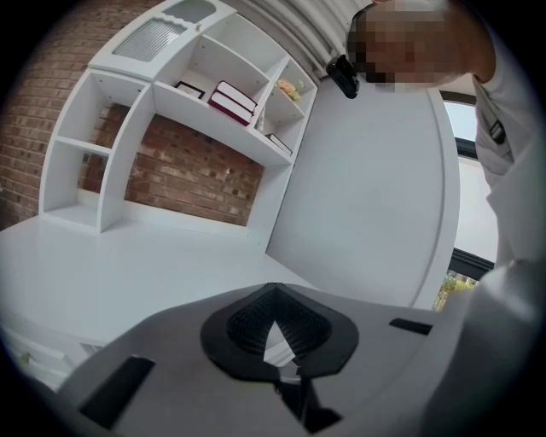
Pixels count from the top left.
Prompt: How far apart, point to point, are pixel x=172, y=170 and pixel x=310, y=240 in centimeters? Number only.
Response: 92.3

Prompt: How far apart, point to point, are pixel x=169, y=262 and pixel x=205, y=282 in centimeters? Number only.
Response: 12.9

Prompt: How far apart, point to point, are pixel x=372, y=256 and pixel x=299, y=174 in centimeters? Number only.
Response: 79.1

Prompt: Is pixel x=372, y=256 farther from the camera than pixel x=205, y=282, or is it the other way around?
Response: pixel x=372, y=256

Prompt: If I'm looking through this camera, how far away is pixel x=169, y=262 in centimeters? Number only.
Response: 30.5

